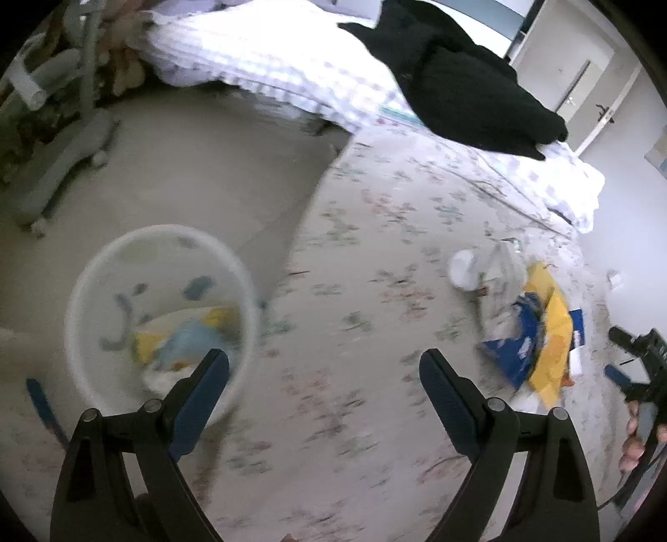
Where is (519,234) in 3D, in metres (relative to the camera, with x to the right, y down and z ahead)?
(0.279, -0.067, 0.287)

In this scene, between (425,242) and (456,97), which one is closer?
(425,242)

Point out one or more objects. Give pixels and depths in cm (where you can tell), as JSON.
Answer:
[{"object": "checked quilt", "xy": [259, 67], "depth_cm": 42.8}, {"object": "white round bin", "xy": [84, 300]}]

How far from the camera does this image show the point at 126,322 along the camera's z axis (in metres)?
0.233

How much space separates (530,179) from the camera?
0.891 feet

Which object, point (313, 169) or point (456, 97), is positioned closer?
point (456, 97)

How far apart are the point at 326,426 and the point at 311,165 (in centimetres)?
71.5

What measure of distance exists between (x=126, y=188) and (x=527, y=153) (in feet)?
3.057

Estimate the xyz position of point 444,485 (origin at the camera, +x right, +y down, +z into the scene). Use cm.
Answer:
(9.5, 16.4, 13.9)

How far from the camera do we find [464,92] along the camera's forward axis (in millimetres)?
267

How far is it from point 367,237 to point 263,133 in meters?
0.729

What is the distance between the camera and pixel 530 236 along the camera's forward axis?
0.291 metres

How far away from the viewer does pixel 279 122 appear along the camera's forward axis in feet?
2.507

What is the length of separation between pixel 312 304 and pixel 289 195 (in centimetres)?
51.6

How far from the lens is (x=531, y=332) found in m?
0.198

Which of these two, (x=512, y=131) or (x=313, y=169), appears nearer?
(x=512, y=131)

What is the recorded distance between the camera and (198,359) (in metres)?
0.233

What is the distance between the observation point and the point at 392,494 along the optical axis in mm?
132
